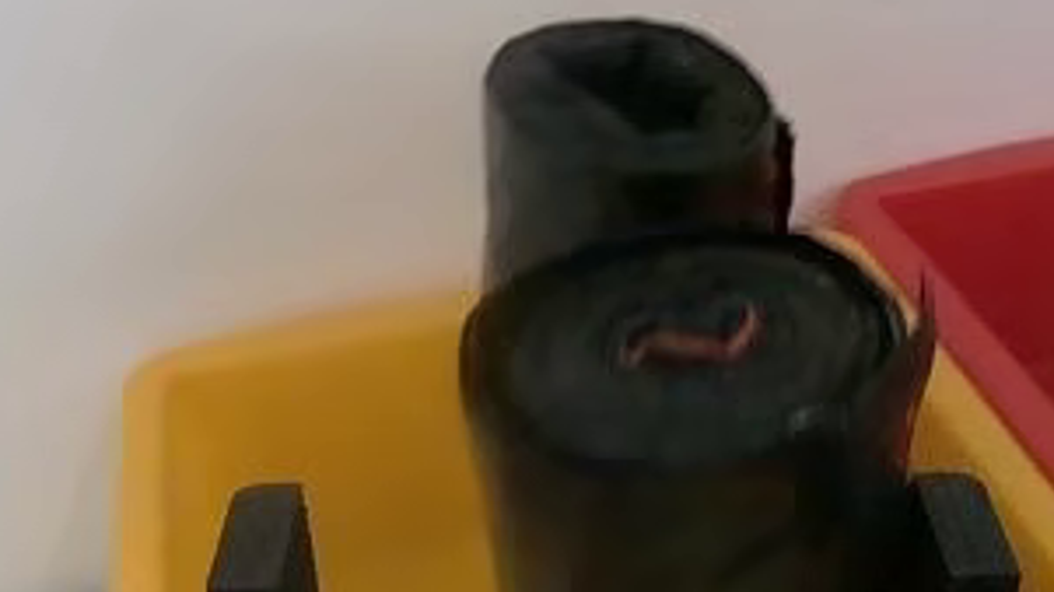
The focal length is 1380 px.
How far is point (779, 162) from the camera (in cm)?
20.5
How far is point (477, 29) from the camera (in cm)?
30.6
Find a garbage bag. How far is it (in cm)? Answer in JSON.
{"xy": [681, 478], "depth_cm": 13.4}
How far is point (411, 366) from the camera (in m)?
0.329
